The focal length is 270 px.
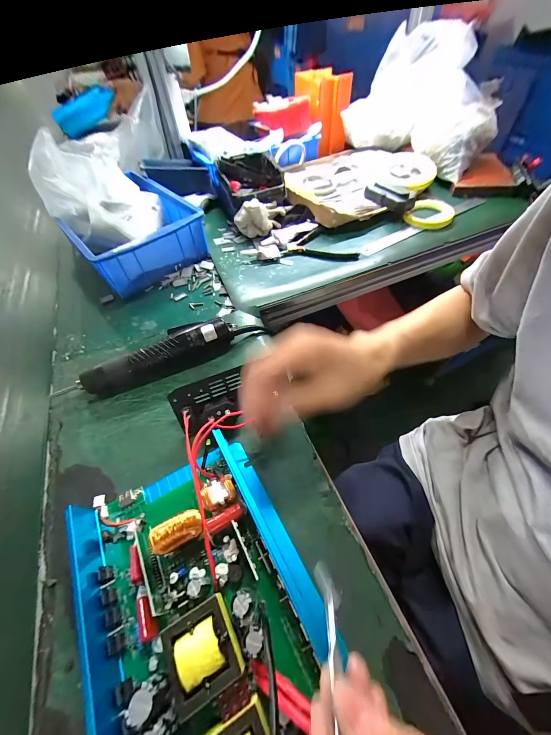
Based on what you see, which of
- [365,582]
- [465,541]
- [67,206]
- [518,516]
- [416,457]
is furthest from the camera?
[67,206]

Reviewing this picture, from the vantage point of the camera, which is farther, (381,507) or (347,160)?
(347,160)

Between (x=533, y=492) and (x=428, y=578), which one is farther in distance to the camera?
(x=428, y=578)

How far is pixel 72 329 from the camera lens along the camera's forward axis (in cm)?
42.7

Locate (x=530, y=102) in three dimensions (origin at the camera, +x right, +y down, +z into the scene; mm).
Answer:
(1103, -1143, 1181)

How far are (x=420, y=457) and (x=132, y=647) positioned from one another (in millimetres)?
366

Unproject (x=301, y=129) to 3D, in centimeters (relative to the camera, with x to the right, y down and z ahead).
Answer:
(5.9, -53.4, 61.3)

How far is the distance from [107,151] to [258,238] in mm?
347

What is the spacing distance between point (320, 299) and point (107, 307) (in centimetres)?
36.0

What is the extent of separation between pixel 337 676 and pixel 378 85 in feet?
3.185

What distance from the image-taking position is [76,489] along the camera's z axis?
0.291 m

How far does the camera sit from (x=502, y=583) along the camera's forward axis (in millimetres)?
278

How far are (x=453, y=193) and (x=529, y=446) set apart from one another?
55.4 centimetres

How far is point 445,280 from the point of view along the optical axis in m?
0.882

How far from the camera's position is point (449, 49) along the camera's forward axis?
0.570m

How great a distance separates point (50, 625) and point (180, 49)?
0.790 m

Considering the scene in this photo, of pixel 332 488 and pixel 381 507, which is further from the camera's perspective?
pixel 381 507

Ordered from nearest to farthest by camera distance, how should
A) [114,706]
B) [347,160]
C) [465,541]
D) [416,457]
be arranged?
[114,706]
[465,541]
[416,457]
[347,160]

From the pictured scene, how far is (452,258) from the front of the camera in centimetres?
54.6

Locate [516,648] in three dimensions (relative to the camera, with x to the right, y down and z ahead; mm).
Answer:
(229, 267, 259)

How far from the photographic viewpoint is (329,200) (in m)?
0.582

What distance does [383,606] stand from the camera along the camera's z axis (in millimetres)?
229

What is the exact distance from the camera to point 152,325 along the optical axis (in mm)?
431
